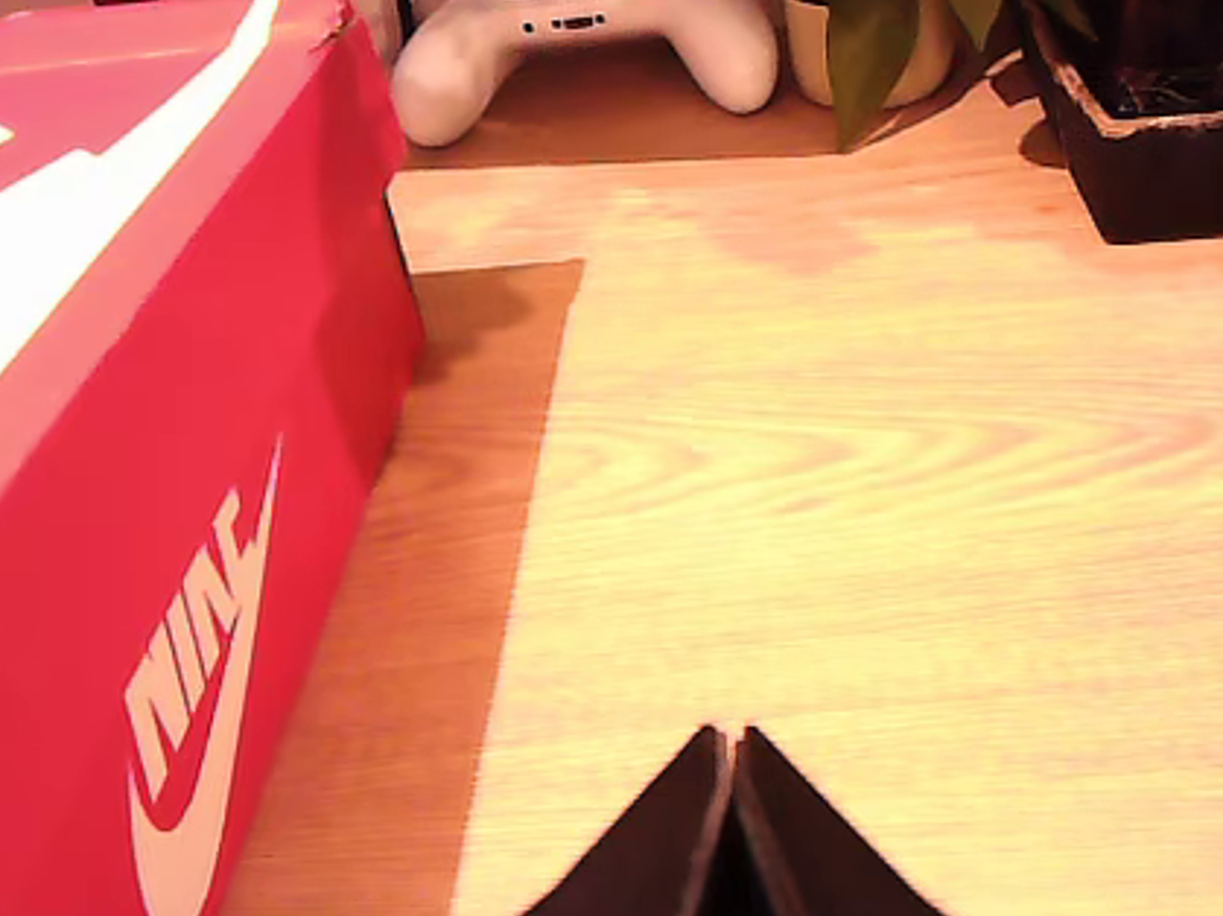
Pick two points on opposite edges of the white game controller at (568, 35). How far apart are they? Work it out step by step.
Physical span: about 14.8 cm
Edge pixels: (400, 53), (763, 15)
Apparent span = sqrt((763 - 400)^2 + (53 - 15)^2) = 365 px
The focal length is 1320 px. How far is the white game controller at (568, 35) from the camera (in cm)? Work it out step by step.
Distance = focal length * physical span / apparent span = 1320 * 14.8 / 365 = 53.5 cm
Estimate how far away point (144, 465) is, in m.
0.24
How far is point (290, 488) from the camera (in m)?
0.31
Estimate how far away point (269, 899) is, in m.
0.27
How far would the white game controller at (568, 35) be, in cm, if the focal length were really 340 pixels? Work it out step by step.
Distance = focal length * physical span / apparent span = 340 * 14.8 / 365 = 13.8 cm
